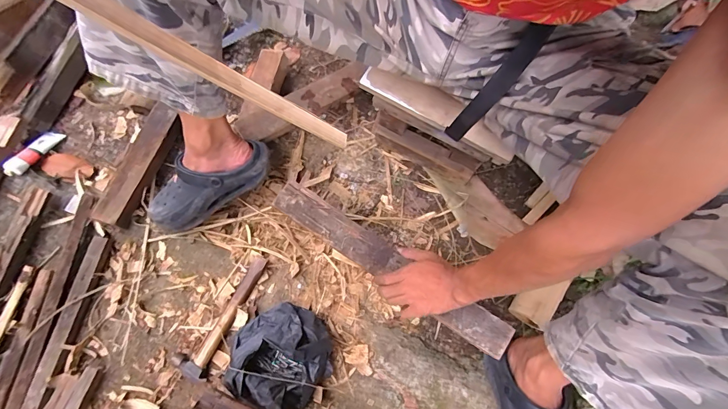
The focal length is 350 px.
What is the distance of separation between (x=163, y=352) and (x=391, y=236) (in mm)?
499

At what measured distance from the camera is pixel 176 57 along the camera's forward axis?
13.18 inches

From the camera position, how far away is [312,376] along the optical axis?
61.3 cm

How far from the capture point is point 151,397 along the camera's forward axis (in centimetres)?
63.5

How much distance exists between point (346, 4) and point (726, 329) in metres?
0.47

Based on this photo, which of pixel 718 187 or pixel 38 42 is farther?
pixel 38 42

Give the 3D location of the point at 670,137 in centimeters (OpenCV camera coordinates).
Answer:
(20.4, -4.4, 23.2)

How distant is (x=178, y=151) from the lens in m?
0.81

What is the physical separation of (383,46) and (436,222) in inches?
16.80

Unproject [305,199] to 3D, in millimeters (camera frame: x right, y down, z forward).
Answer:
(-107, -10, 638)

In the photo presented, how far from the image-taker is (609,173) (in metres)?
0.27

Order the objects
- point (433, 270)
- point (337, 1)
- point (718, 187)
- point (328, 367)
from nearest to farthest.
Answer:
point (718, 187), point (337, 1), point (433, 270), point (328, 367)

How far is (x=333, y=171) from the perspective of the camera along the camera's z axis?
813 millimetres

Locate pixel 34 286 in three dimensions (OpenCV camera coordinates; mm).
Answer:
(-633, 157, 670)

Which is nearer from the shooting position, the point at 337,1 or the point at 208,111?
the point at 337,1

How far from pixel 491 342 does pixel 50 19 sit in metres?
1.19

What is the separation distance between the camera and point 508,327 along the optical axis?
567mm

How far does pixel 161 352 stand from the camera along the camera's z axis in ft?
2.18

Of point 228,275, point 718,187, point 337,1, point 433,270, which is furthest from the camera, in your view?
point 228,275

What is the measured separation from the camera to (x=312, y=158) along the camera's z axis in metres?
0.82

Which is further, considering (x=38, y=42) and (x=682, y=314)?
(x=38, y=42)

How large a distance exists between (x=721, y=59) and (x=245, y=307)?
701 millimetres

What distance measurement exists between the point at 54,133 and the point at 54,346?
19.62 inches
